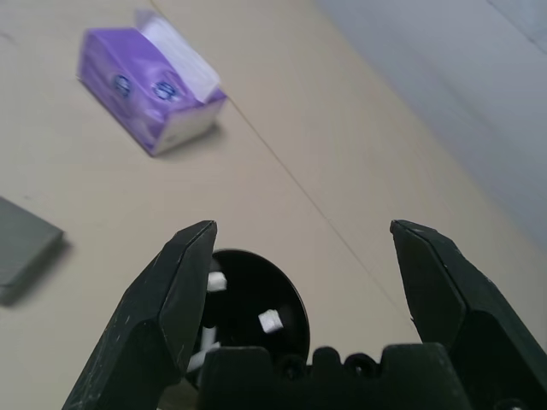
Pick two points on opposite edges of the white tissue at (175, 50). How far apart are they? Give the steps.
Actual size ≈ 2.5 cm
Edges: (167, 59), (185, 42)
Apparent size = √((185 − 167)² + (59 − 42)²) = 25 px
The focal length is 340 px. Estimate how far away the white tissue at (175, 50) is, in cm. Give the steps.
Depth = focal length × actual size / apparent size = 340 × 2.5 / 25 = 34.0 cm
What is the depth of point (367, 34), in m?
1.18
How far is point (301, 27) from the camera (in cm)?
82.0
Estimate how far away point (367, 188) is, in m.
0.56
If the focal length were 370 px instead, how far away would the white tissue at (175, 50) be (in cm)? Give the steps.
Depth = focal length × actual size / apparent size = 370 × 2.5 / 25 = 37.0 cm
